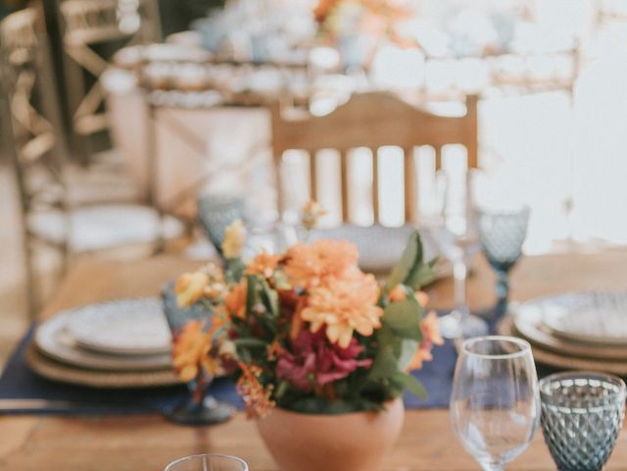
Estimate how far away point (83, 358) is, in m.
2.059
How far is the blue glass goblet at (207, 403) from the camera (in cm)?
190.6
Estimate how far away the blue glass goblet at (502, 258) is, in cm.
221.7
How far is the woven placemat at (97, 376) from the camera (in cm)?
200.9
